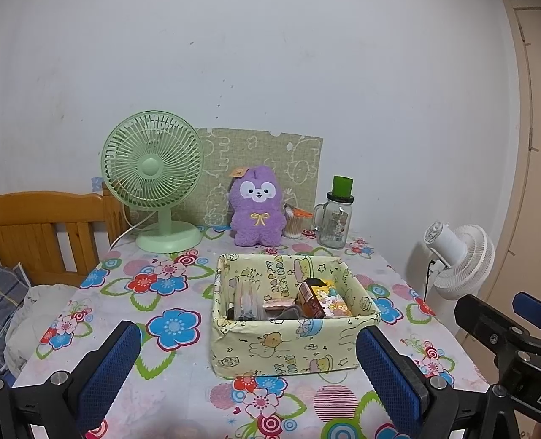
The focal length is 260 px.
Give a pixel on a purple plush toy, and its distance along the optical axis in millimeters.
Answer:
(256, 207), 640 millimeters

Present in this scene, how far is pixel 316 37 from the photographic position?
0.62m

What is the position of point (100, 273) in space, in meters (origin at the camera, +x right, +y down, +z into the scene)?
(-0.354, 0.105, 0.449)

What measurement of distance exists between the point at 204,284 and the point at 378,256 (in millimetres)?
460

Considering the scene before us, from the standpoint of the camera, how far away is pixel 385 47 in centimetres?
64.8

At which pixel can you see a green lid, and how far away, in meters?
(342, 186), 0.639 meters

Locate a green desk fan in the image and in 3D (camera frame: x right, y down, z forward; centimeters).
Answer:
(154, 178), at (-22.5, -8.4, 47.0)

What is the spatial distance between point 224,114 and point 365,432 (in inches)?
28.91

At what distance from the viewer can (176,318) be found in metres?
0.37

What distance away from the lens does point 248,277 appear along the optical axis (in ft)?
1.27

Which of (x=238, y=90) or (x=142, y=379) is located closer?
(x=142, y=379)

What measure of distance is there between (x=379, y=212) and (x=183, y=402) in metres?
0.80

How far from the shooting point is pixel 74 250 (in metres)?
0.67

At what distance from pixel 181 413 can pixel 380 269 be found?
537mm

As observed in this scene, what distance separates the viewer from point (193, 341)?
325 millimetres

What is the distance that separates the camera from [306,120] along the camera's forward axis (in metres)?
0.70

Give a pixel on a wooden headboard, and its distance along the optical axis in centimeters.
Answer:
(33,225), 61.1 centimeters

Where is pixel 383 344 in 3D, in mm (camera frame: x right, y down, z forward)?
(46, 48, 88)

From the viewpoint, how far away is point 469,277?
25.09 inches

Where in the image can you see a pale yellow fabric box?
(293, 314)

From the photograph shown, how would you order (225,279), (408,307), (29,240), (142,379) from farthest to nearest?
1. (29,240)
2. (408,307)
3. (225,279)
4. (142,379)

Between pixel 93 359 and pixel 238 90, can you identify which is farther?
pixel 238 90
